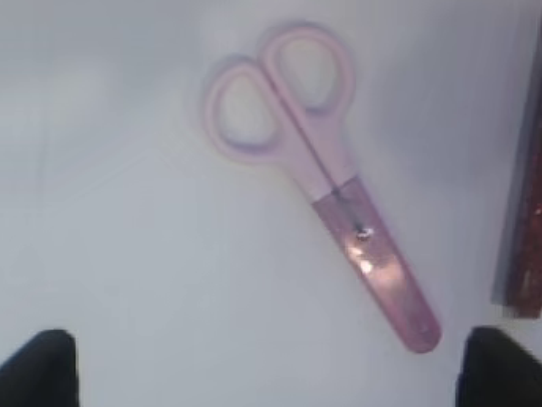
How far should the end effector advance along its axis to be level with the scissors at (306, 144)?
Around 145 mm
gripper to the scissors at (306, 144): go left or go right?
Right
